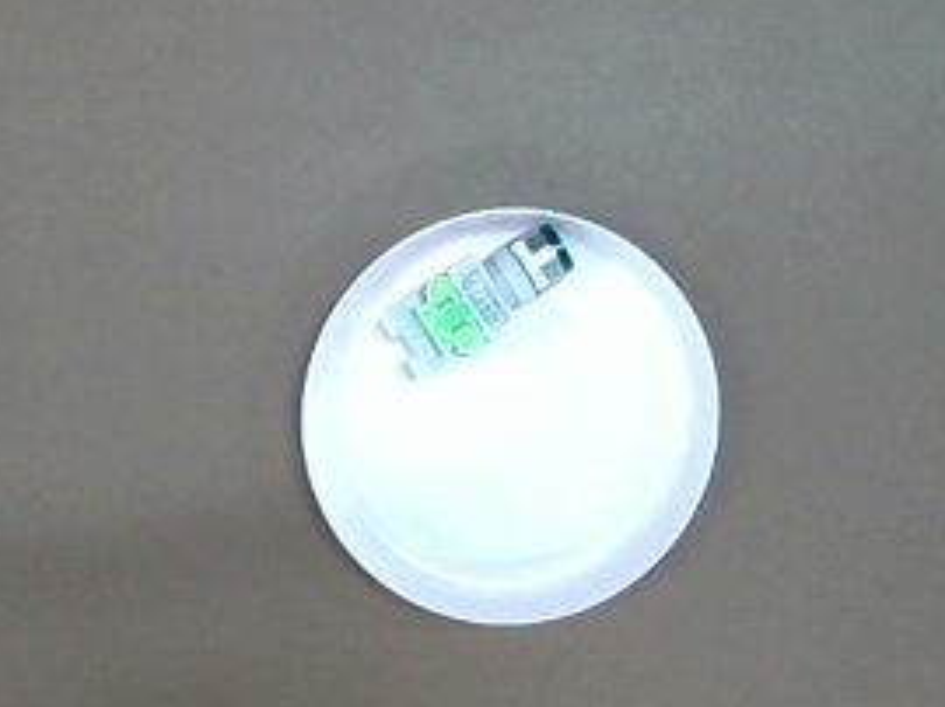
Query: Picture-wise, is the white plate at pixel <533, 523> up or down from the green switch?
Result: down
Query: Would the gripper, opening to 350 mm, be wide enough for the white plate at pixel <533, 523>? Write 1 for yes and 0 for no.
Result: 1
